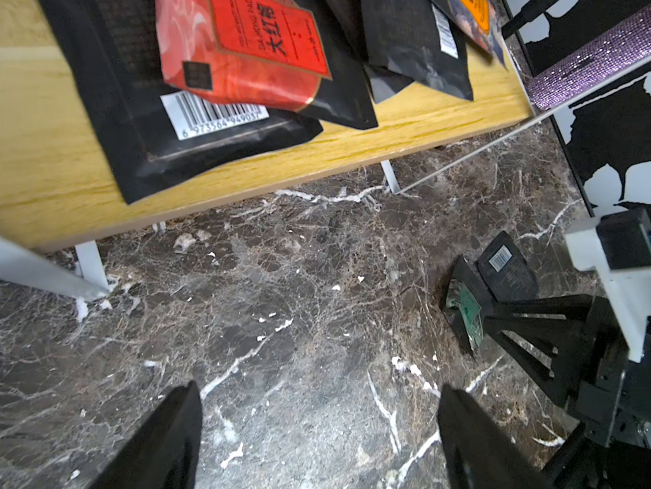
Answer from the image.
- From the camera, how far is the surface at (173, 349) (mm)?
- 252mm
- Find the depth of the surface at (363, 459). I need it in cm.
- 30.1cm
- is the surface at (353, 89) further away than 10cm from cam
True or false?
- True
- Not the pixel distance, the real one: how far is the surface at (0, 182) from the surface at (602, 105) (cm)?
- 78.6cm
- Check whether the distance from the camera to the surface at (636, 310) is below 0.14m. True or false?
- False
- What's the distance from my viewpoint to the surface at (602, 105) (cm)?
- 57.1cm
